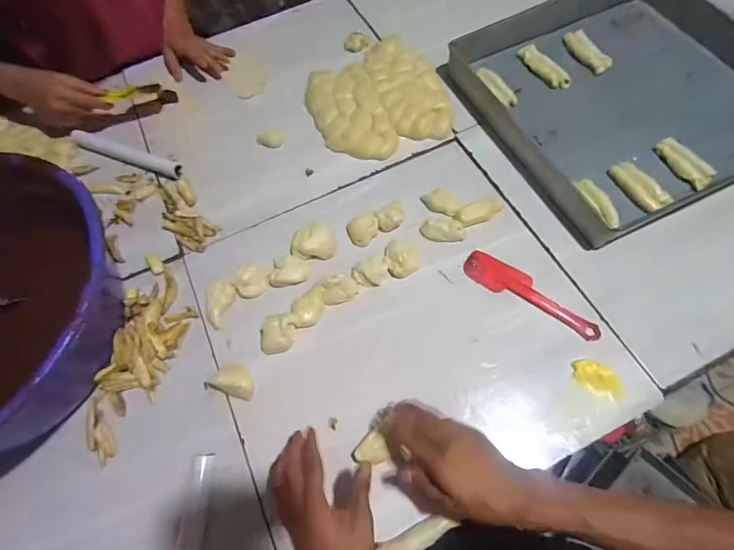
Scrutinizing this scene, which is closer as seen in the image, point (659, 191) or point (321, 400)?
point (321, 400)

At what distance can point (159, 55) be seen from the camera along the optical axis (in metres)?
0.832

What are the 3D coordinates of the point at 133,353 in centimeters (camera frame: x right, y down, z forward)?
(-30.6, 10.3, 52.1)

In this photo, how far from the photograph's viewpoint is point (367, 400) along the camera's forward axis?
0.490m

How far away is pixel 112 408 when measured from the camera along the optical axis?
1.678ft

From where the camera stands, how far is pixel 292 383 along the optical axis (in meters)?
0.497

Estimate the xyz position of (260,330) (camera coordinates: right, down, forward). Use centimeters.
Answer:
(-14.7, 7.7, 54.6)

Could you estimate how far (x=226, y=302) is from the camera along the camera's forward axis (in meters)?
0.568

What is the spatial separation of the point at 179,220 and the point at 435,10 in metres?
0.662

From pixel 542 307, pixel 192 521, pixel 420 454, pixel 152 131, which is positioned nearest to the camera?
pixel 420 454

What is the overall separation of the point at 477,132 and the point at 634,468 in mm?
899

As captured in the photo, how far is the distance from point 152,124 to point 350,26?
45.6 cm

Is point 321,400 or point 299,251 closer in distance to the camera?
point 321,400

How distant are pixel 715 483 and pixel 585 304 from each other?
99.1 centimetres

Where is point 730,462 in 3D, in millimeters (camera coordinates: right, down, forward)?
(944, 486, 998)

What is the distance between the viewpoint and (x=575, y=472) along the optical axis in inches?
42.14

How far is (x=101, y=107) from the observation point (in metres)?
0.709

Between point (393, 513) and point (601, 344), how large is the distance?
33.6cm

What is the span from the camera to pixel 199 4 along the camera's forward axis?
105.7 cm

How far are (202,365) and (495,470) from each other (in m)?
0.390

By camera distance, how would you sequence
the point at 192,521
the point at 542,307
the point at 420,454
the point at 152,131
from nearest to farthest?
the point at 420,454
the point at 192,521
the point at 542,307
the point at 152,131

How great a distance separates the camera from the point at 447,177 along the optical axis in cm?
64.7

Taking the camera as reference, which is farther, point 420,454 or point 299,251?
point 299,251
